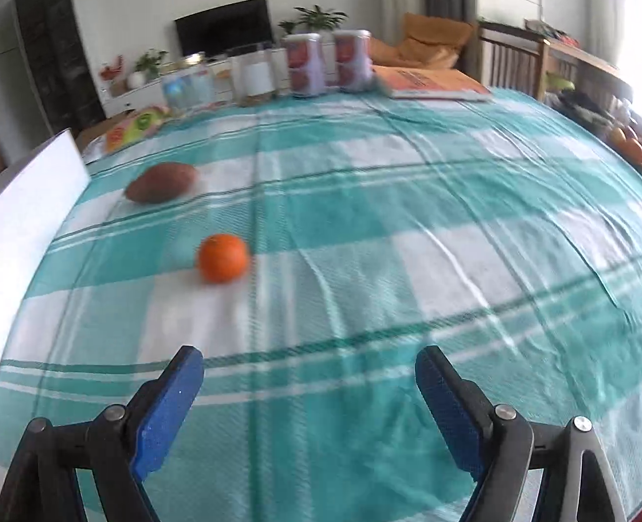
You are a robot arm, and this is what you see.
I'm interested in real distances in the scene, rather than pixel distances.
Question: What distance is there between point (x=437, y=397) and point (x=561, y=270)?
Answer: Looks like 0.171 meters.

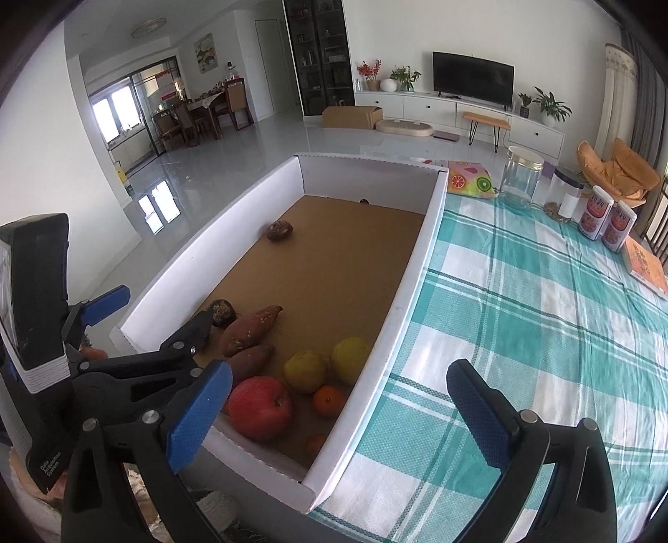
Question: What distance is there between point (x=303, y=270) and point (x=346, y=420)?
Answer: Looks like 0.266 meters.

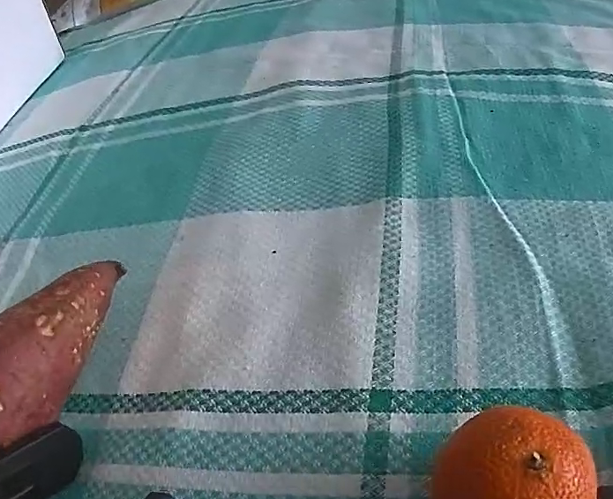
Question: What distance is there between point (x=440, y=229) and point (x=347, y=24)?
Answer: Looks like 0.209 meters.

